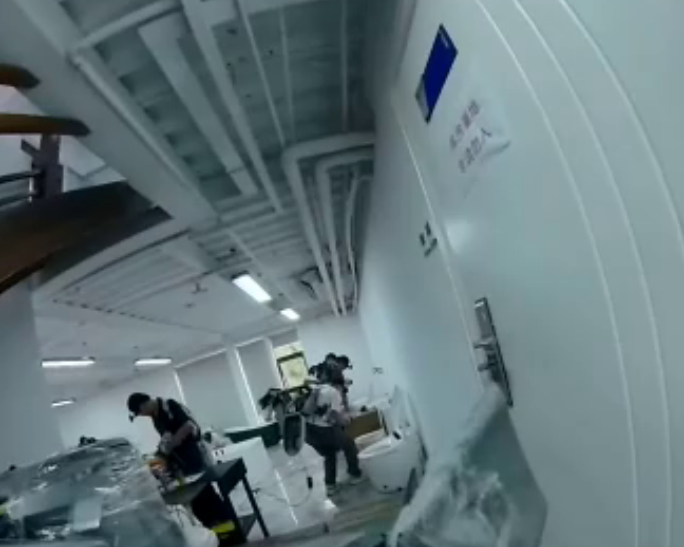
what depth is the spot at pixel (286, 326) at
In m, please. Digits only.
4.464

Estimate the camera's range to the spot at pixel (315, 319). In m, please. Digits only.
4.498

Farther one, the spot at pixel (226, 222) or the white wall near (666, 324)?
spot at pixel (226, 222)

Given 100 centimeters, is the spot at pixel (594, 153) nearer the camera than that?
yes

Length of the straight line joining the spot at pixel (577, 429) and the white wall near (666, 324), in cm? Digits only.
33.4

